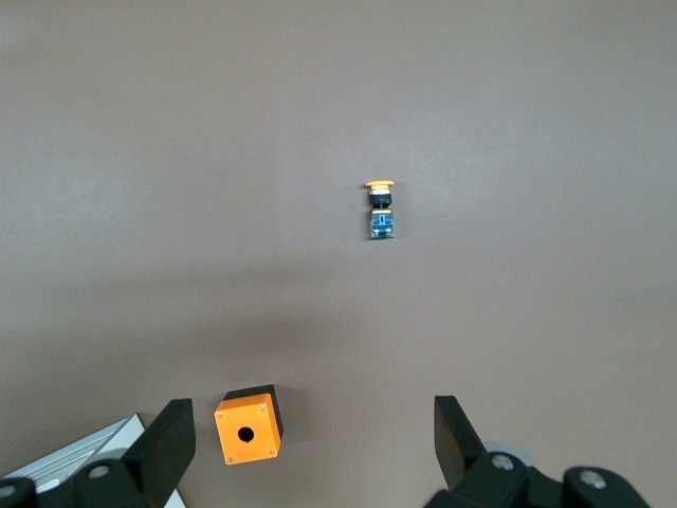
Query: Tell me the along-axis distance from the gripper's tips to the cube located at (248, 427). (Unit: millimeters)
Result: 361 millimeters
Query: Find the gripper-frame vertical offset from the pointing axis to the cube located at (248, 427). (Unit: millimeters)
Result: Down 213 millimeters
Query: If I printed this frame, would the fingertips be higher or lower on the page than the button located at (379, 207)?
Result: Lower
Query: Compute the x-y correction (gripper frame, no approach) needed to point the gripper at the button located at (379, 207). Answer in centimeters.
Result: Right 6.5 centimeters, up 7.8 centimeters
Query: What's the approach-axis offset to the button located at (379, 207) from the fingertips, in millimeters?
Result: 391 millimeters
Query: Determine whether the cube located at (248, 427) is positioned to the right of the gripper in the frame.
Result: No
